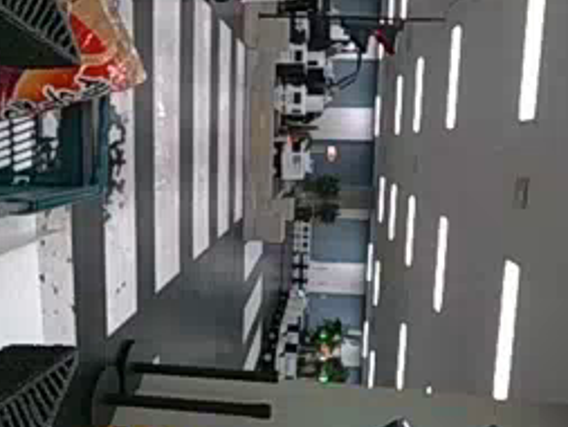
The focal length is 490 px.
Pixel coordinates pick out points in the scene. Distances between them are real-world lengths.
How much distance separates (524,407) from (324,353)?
25.910 feet

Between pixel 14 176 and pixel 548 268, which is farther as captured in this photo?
pixel 548 268

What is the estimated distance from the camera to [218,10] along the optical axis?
4700mm

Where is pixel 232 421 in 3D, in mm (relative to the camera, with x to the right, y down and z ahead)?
(-281, 1125, 2633)

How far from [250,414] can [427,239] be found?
5.495m

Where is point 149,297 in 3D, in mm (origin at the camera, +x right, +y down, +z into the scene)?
(-877, 547, 3133)

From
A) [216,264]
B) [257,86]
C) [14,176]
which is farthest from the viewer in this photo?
[257,86]

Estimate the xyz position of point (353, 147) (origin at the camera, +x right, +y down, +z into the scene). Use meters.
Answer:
(1.982, -1.909, 14.096)

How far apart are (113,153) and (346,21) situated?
4.489 meters

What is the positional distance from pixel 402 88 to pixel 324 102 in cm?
157.6

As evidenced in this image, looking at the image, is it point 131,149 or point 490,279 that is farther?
point 490,279

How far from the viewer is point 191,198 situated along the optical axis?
13.208 feet

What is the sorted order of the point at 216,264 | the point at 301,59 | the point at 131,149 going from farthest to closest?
the point at 301,59 → the point at 216,264 → the point at 131,149

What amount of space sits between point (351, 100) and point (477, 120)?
29.898 ft

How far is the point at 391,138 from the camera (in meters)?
11.217

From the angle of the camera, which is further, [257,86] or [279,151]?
[279,151]

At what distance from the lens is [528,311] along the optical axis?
3.761m

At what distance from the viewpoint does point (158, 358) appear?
3392mm

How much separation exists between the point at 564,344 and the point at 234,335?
4068 millimetres

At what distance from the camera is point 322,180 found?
14.148 m

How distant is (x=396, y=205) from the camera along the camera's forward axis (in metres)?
10.170

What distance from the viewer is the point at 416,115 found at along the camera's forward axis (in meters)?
8.419

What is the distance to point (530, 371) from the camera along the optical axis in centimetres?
366.3
